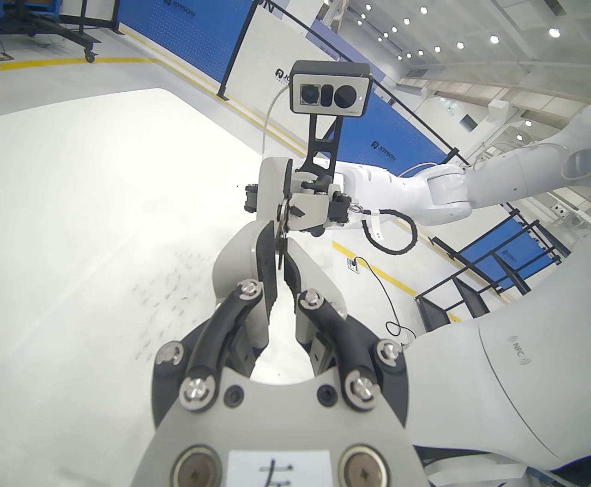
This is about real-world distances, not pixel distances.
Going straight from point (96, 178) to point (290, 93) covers 292 mm.
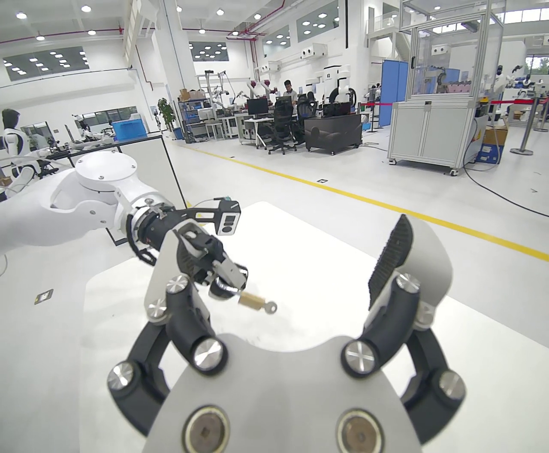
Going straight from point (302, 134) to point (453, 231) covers 3477 mm.
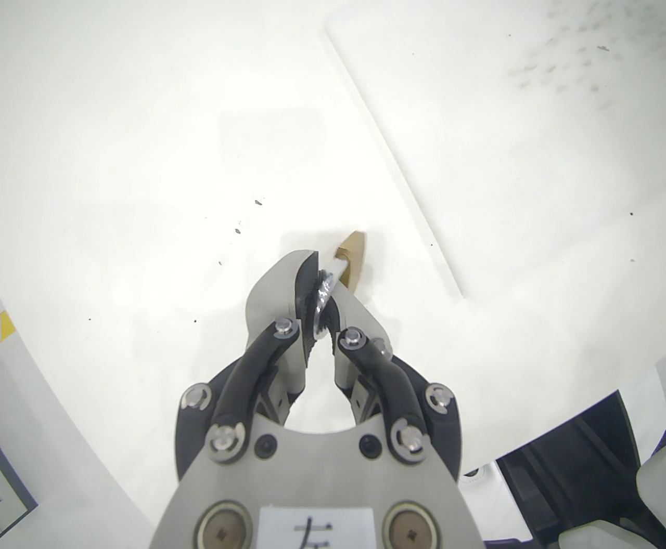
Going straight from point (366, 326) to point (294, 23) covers 192 mm.
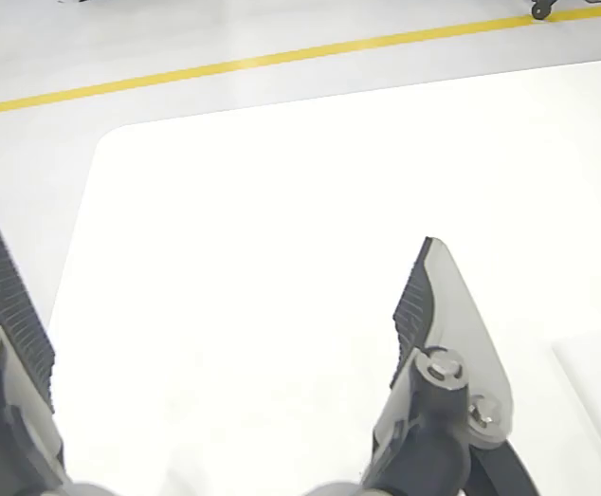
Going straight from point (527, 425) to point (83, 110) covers 1959 mm.
